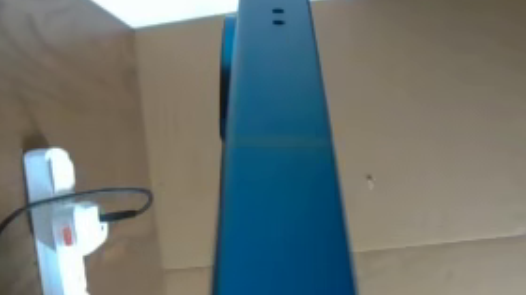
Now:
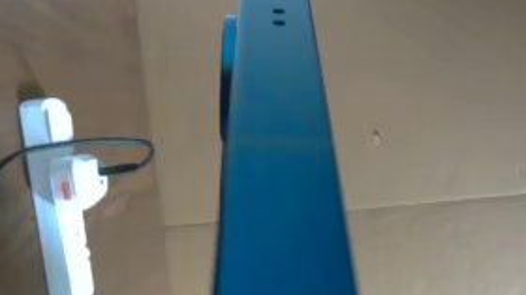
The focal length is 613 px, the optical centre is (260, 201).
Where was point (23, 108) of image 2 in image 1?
[27, 157]
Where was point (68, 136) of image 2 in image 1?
[70, 185]
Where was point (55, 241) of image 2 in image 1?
[56, 286]
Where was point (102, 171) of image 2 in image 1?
[102, 218]
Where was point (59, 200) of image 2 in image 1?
[60, 245]
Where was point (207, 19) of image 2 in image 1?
[205, 69]
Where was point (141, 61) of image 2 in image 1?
[141, 109]
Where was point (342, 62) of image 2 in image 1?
[335, 110]
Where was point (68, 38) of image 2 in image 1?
[71, 90]
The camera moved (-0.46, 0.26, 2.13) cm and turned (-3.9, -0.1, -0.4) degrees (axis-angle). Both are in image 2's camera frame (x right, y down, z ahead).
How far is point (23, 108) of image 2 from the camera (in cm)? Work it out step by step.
Match in image 1: (27, 157)
Lens distortion: small
With the camera's turn undone = (27, 157) rotated by (3.9, 0.1, 0.4) degrees = (27, 113)
Parallax in y = 113 - 108 = 5 px, too small to triangulate
Depth by eye ≈ 56.5 cm
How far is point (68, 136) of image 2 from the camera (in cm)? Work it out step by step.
Match in image 1: (70, 185)
Lens distortion: small
With the camera's turn undone = (70, 185) rotated by (3.9, 0.1, 0.4) degrees = (71, 142)
Parallax in y = 142 - 136 = 6 px, too small to triangulate
Depth by eye ≈ 59.7 cm
